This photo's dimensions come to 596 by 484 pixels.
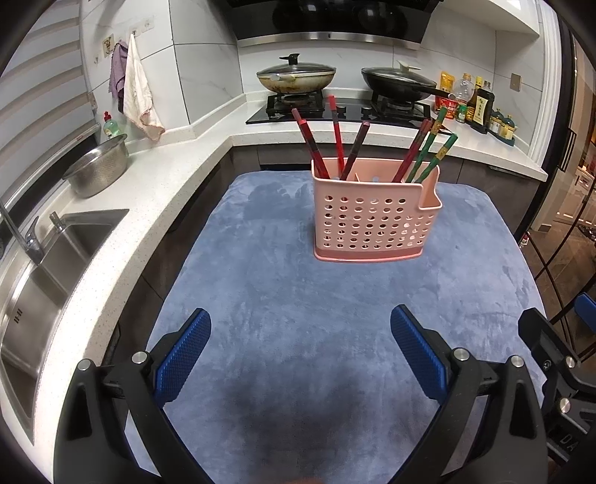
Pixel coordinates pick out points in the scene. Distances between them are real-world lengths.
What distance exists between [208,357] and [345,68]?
4.103 ft

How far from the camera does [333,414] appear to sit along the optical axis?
0.204 meters

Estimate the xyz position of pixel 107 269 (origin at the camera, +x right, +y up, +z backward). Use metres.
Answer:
(-0.320, -0.047, -0.284)

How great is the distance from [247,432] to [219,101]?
1060 mm

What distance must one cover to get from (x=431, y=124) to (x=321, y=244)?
238 millimetres

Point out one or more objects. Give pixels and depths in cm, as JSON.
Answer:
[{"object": "pink holder", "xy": [373, 220], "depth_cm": 29.0}]

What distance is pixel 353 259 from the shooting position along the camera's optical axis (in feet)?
1.149

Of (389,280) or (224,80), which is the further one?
(224,80)

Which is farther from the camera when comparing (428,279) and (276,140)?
(276,140)

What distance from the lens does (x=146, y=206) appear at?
39.9 cm

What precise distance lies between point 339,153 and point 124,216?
44.2 centimetres

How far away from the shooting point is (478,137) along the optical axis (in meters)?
0.669

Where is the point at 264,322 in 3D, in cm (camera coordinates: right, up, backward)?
(-4.6, -10.9, -29.2)

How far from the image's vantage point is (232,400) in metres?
0.219

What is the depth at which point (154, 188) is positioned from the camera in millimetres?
451

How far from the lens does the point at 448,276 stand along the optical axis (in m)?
0.314

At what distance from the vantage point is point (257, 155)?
2.316ft

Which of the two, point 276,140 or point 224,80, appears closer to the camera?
point 276,140
